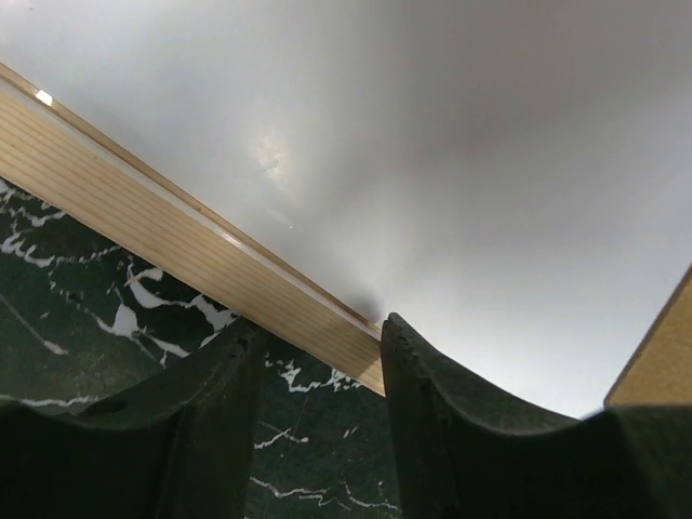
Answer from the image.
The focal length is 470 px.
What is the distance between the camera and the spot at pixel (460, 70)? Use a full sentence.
The spot at pixel (460, 70) lies at roughly 14.3 cm from the camera.
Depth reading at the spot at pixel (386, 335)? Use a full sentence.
The distance between the lens and the spot at pixel (386, 335) is 12.6 cm.
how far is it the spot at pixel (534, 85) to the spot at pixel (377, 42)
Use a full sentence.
The segment joining the spot at pixel (534, 85) and the spot at pixel (377, 42) has a length of 6.1 cm.
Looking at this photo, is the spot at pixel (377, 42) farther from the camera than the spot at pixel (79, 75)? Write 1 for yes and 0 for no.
1
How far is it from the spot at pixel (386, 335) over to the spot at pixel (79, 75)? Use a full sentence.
Measured in 3D, the distance from the spot at pixel (386, 335) to the spot at pixel (79, 75) is 9.7 cm.
